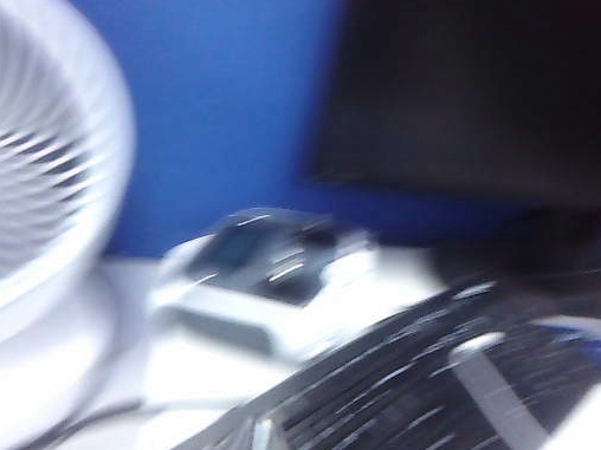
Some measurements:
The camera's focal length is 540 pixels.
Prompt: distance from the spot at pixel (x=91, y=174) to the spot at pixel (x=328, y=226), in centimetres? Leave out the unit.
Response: 25.0

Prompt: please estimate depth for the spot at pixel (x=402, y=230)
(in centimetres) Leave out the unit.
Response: 59.3

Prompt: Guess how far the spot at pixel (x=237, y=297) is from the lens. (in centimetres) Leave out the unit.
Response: 42.1

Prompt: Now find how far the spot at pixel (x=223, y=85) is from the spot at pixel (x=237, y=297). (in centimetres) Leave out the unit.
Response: 19.0

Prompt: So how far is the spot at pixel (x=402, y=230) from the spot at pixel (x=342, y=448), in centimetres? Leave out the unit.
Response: 29.1

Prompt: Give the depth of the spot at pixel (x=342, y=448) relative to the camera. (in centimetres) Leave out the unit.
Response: 35.2

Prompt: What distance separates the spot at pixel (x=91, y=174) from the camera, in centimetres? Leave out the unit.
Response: 32.2

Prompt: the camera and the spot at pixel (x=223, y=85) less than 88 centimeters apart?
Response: yes

